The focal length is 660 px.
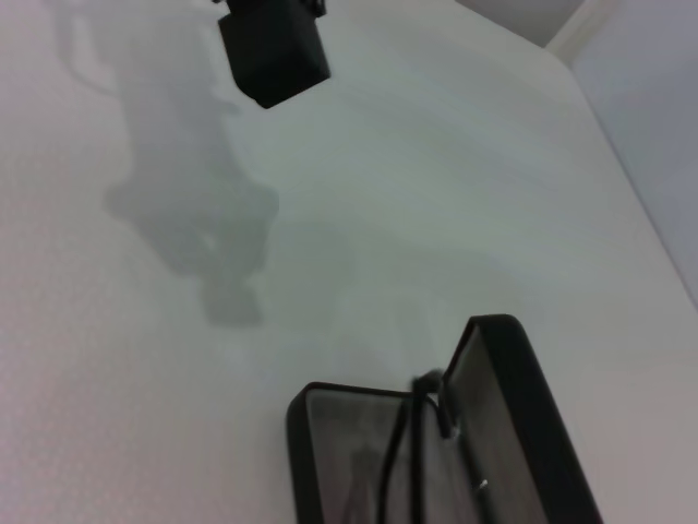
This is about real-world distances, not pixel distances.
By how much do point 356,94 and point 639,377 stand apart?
0.824 feet

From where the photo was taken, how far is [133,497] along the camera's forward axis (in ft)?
0.688

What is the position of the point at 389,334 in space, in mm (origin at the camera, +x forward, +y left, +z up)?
(315, -16, -33)

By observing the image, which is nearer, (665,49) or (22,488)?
(22,488)

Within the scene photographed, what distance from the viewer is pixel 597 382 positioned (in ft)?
1.240

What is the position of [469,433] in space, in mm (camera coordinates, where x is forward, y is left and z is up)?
(245, -42, -62)

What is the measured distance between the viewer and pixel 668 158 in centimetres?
54.2

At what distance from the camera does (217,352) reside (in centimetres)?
25.8

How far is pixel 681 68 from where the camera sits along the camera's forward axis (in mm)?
549

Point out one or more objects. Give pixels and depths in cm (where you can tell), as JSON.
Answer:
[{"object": "glasses", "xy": [420, 431]}, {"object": "case", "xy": [327, 459], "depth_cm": 23.8}]

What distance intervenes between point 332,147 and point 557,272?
16.8 centimetres

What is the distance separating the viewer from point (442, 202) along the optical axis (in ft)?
1.348

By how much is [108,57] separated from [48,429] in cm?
20.0

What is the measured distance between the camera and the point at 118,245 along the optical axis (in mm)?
266

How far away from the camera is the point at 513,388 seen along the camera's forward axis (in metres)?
0.209

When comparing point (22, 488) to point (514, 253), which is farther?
point (514, 253)

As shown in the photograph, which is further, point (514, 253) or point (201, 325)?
point (514, 253)

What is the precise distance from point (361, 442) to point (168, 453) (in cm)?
7.0
